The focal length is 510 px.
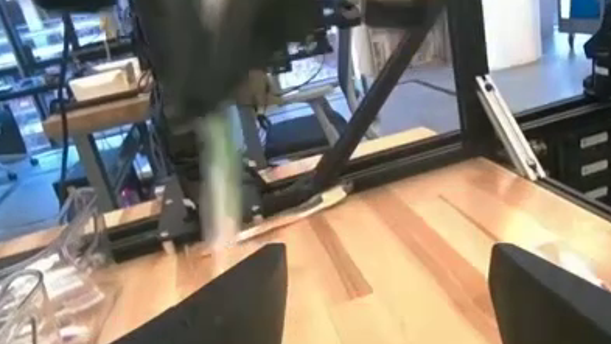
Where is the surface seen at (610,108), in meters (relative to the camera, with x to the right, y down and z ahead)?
(0.428, -0.090, 0.669)

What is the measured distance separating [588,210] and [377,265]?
215 millimetres

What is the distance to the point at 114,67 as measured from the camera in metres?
2.069

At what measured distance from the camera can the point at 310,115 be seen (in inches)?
95.78

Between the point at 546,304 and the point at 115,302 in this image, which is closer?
the point at 546,304

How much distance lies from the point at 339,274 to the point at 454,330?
0.444 feet

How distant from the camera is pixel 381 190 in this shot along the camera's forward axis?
626mm

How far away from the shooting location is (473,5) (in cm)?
58.7

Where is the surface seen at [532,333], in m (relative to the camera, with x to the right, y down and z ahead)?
(0.040, 0.028, 0.084)

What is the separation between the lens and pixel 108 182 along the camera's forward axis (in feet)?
6.405

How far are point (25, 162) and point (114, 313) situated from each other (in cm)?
370.8

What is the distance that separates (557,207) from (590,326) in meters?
0.473

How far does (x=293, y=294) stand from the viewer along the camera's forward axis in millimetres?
458

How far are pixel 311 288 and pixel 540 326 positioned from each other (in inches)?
15.25

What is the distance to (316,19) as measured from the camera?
0.215m

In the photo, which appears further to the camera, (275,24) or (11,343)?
(11,343)

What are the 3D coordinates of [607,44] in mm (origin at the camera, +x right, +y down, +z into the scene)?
(420, -178, 664)

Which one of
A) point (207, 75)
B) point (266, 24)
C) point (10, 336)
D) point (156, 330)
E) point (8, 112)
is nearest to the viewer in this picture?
point (156, 330)

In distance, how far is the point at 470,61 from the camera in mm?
612

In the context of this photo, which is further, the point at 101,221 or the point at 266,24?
the point at 101,221

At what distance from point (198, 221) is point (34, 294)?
26.9cm

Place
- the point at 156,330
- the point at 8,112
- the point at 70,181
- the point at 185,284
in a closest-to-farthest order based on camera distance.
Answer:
1. the point at 156,330
2. the point at 185,284
3. the point at 70,181
4. the point at 8,112

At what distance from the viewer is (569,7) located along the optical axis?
13.326 feet
